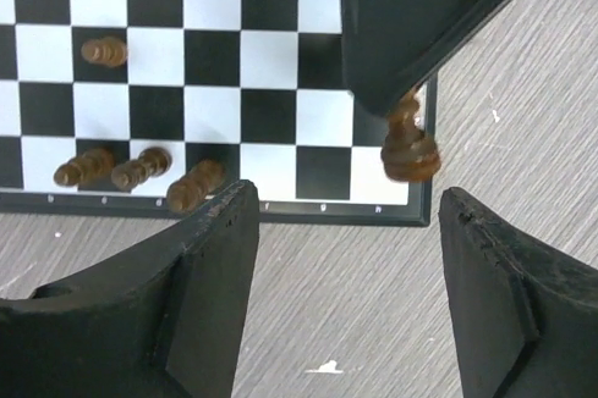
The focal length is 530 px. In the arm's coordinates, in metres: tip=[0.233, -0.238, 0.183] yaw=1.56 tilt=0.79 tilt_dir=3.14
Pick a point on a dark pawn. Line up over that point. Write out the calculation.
Dark pawn: pixel (411, 160)
Where the gripper would land: (354, 133)
Gap right in the picture ≈ 0.017 m
Gap up in the picture ≈ 0.011 m, ignoring height (the point only appears below the landing spot because of the viewpoint)
Picture right, in the arm's axes = (cos(yaw), sin(yaw)) = (cos(1.56), sin(1.56)) = (0.011, 1.000)
Picture up, in the arm's axes = (-sin(yaw), cos(yaw)) = (-1.000, 0.011)
Move = gap right * picture right + gap up * picture up = 0.017 * (0.011, 1.000) + 0.011 * (-1.000, 0.011) = (-0.011, 0.017) m
Goal = tip + move = (0.233, -0.238) + (-0.011, 0.017) = (0.222, -0.221) m
Length of the move = sqrt((-0.011)^2 + 0.017^2) = 0.02025 m
Lined up already (within 0.02 m)? 0.02025 >= 0.02, so no
